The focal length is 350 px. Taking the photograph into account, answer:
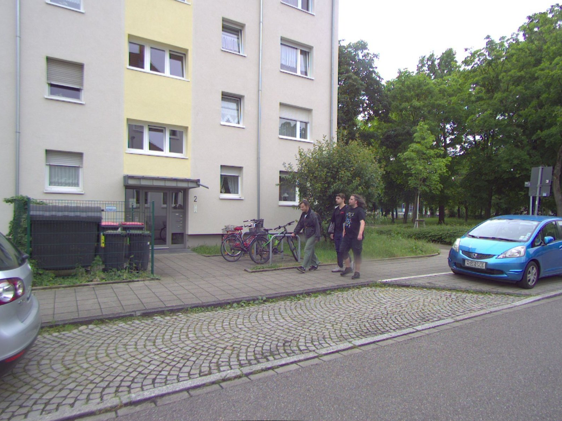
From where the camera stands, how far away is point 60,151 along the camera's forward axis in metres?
10.6

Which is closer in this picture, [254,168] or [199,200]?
[199,200]

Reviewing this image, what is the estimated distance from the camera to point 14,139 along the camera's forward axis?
9696 millimetres

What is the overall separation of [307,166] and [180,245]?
5458mm

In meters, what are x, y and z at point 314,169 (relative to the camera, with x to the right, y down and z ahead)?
(1.07, -1.29, 11.34)

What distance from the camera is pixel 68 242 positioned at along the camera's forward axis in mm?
6517

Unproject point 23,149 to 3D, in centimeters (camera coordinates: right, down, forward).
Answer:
(-755, -172, 988)

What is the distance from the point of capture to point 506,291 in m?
7.14

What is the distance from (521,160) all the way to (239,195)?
1999 cm

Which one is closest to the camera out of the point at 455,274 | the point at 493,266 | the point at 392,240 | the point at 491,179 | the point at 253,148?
the point at 493,266

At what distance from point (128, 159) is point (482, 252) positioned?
10.6m

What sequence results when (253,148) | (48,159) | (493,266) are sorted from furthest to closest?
(253,148), (48,159), (493,266)

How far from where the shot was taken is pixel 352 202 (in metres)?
7.93

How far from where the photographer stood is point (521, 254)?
297 inches

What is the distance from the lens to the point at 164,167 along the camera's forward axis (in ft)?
39.7

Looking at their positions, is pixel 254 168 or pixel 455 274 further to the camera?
pixel 254 168

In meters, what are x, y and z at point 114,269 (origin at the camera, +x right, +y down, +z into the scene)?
(-3.38, 1.15, 6.88)

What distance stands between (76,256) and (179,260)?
122 inches

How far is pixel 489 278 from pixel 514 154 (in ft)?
61.9

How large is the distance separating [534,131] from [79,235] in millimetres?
26302

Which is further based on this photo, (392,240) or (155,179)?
(392,240)

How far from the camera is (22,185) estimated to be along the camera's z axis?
9.89 metres

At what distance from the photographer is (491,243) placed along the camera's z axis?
7924mm
